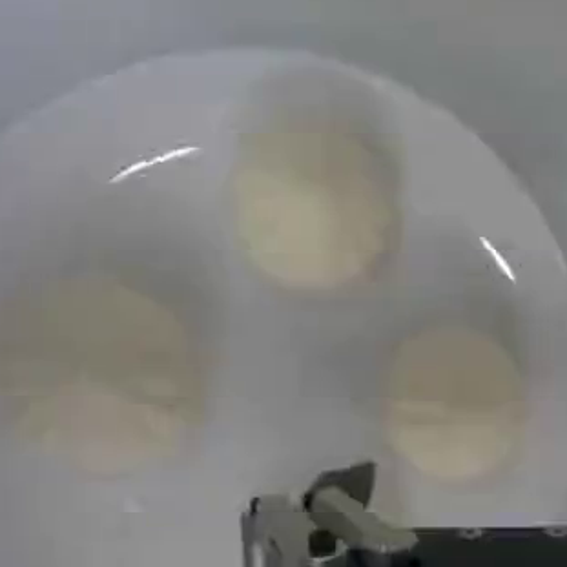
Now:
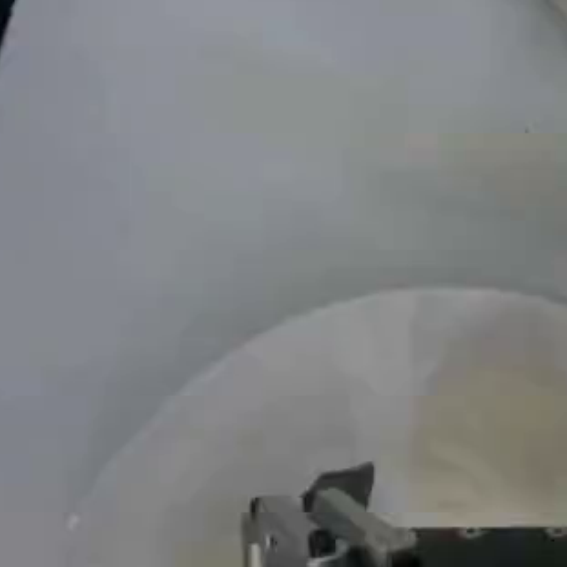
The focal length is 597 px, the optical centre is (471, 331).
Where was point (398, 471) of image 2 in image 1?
[217, 227]
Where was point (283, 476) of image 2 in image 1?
[107, 237]
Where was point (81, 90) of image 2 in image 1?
out of view
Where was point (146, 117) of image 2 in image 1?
out of view
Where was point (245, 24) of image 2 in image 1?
out of view
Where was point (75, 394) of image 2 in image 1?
out of view
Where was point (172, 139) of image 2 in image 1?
out of view
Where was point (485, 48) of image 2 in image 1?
out of view
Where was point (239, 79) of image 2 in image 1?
out of view
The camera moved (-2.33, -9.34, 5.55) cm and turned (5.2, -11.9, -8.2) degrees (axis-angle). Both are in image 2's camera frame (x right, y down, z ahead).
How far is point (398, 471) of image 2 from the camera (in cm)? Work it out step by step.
Match in image 1: (217, 227)
Lens distortion: small
Corrected for the turn = (217, 227) rotated by (-5.2, 11.9, 8.2) degrees = (367, 263)
Shift in y = 263 − 471 = -208 px
Pixels from centre = 263 − 331 = -68 px
Depth = (focal length × move down − pixels from centre × move ahead) ÷ shift = (597 × (-9.34) − (-68) × 5.55) ÷ (-208) = (-5575.98 − (-377.4)) ÷ (-208) = -5198.58 ÷ (-208) = 25.0 cm
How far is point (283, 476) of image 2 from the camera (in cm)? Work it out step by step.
Match in image 1: (107, 237)
Lens distortion: small
Corrected for the turn = (107, 237) rotated by (-5.2, 11.9, 8.2) degrees = (274, 261)
Shift in y = 261 − 476 = -215 px
Pixels from centre = 261 − 331 = -70 px
Depth = (focal length × move down − pixels from centre × move ahead) ÷ shift = (597 × (-9.34) − (-70) × 5.55) ÷ (-215) = (-5575.98 − (-388.5)) ÷ (-215) = -5187.48 ÷ (-215) = 24.1 cm
